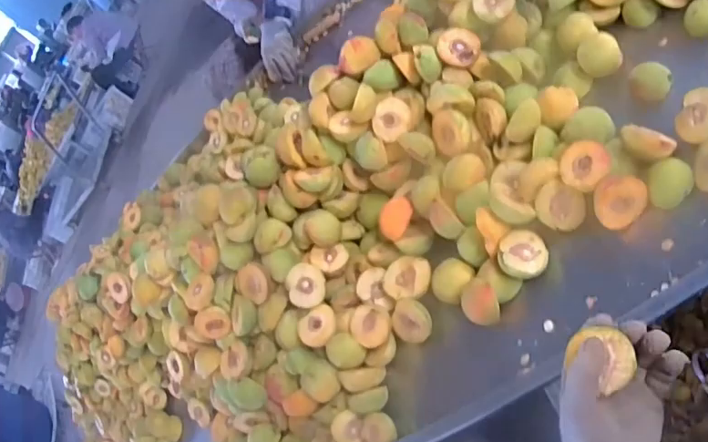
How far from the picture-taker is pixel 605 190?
57.6cm

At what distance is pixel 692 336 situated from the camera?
787 millimetres

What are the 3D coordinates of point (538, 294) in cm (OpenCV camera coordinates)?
(23.0, 9.4, 67.9)

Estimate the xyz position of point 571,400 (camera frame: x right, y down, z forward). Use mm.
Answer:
(164, 148, 414)

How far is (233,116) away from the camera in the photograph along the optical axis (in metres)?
1.415

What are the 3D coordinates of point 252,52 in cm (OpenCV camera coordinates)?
(-36.2, -52.0, 177.9)

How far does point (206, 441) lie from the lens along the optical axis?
3.736 ft

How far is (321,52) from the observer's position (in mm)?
1483

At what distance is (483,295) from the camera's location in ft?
2.213

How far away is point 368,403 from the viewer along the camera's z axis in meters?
0.768

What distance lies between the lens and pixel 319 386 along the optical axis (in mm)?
815

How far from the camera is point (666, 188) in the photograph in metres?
0.555
